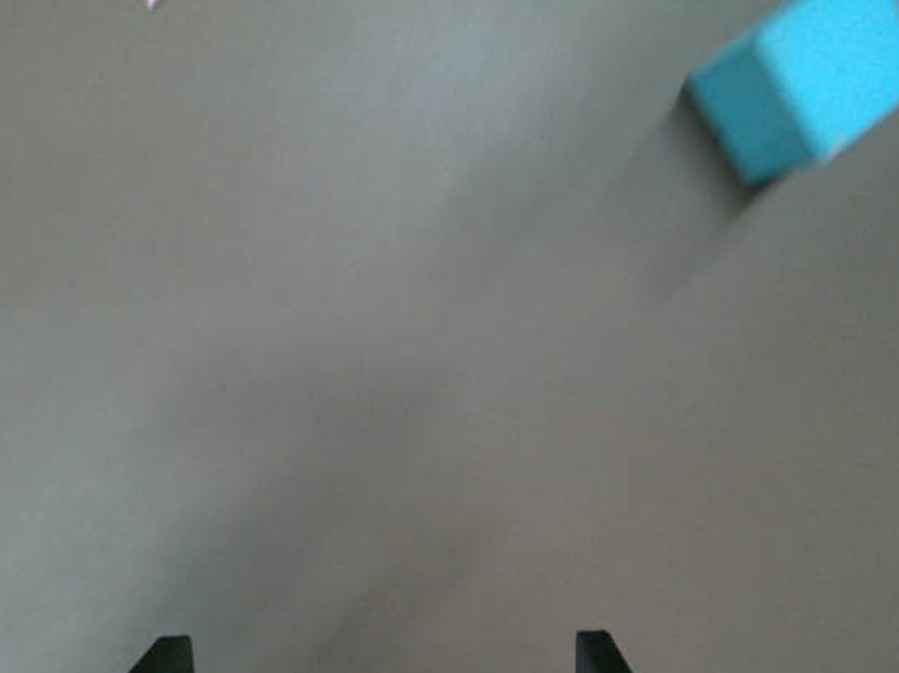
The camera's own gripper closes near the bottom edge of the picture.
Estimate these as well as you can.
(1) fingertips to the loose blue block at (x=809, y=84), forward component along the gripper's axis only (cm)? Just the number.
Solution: 12.5
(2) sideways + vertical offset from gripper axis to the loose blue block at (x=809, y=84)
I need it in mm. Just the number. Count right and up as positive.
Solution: 170, 180
